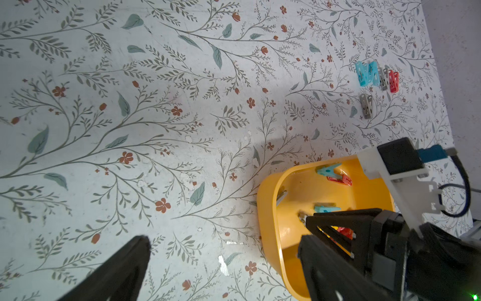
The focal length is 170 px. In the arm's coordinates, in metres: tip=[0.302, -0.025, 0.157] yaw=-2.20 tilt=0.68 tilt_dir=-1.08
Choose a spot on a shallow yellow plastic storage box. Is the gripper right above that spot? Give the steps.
Shallow yellow plastic storage box: at (309, 188)
Where the gripper would land: (195, 200)
Gap right in the picture ≈ 0.210 m
Gap up in the picture ≈ 0.008 m
Picture right, in the arm's axes = (cos(yaw), sin(yaw)) = (cos(-2.20), sin(-2.20)) = (-0.589, -0.808)
Picture up, in the arm's axes = (-sin(yaw), cos(yaw)) = (0.808, -0.589)
Move = gap right · picture right + gap up · picture up = 0.210 · (-0.589, -0.808) + 0.008 · (0.808, -0.589) = (-0.117, -0.174) m
Target = tip + move = (0.302, -0.025) + (-0.117, -0.174) = (0.185, -0.199) m
Distance to move = √((-0.117)² + (-0.174)²) = 0.210 m
Lined up (within 0.02 m)? 0.210 ≥ 0.02, so no
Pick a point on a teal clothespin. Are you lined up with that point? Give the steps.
Teal clothespin: at (326, 171)
Where the gripper would land: (195, 200)
Gap right in the picture ≈ 0.245 m
Gap up in the picture ≈ 0.037 m
Picture right, in the arm's axes = (cos(yaw), sin(yaw)) = (cos(-2.20), sin(-2.20)) = (-0.589, -0.808)
Picture up, in the arm's axes = (-sin(yaw), cos(yaw)) = (0.808, -0.589)
Move = gap right · picture right + gap up · picture up = 0.245 · (-0.589, -0.808) + 0.037 · (0.808, -0.589) = (-0.114, -0.220) m
Target = tip + move = (0.302, -0.025) + (-0.114, -0.220) = (0.188, -0.245) m
Distance to move = √((-0.114)² + (-0.220)²) = 0.248 m
Lined up (within 0.02 m)? 0.248 ≥ 0.02, so no
